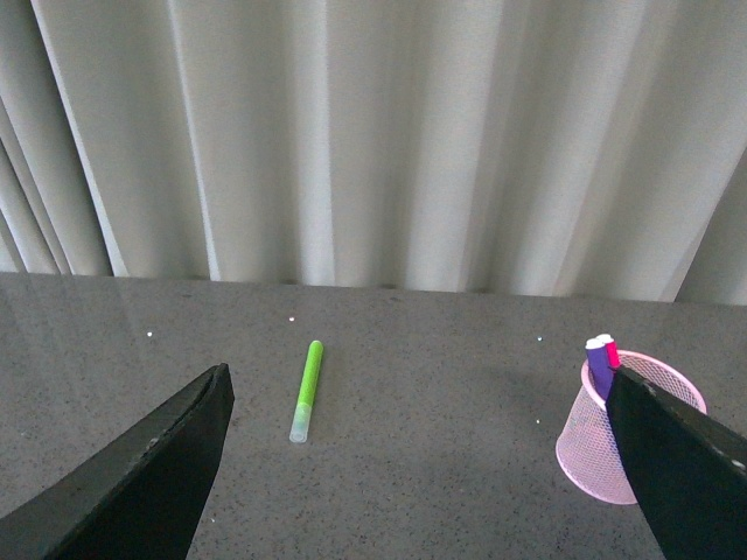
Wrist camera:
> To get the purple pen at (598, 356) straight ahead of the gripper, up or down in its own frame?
down
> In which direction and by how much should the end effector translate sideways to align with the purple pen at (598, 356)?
16.5 centimeters to the right
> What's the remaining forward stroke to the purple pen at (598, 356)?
around 20.5 centimeters
